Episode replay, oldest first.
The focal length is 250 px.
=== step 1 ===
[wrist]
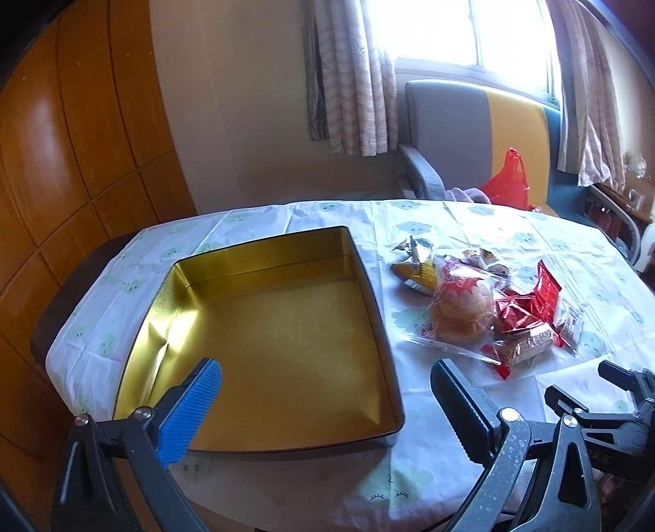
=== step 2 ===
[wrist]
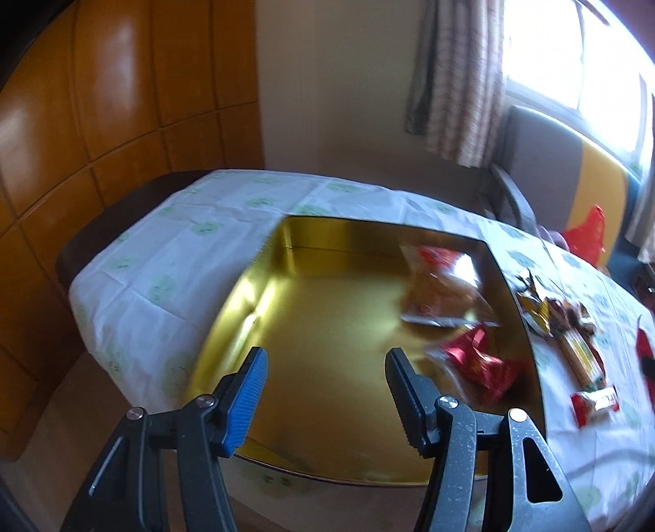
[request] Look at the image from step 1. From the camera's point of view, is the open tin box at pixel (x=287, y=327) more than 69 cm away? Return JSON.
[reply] {"estimate": false}
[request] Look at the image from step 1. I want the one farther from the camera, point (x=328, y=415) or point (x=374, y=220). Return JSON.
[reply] {"estimate": "point (x=374, y=220)"}
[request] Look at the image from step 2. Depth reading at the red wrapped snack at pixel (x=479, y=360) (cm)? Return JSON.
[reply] {"estimate_cm": 18.3}
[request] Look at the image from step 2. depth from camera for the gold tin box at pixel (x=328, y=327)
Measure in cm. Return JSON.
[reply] {"estimate_cm": 25.7}
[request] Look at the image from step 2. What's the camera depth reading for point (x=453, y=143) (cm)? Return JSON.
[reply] {"estimate_cm": 84.3}
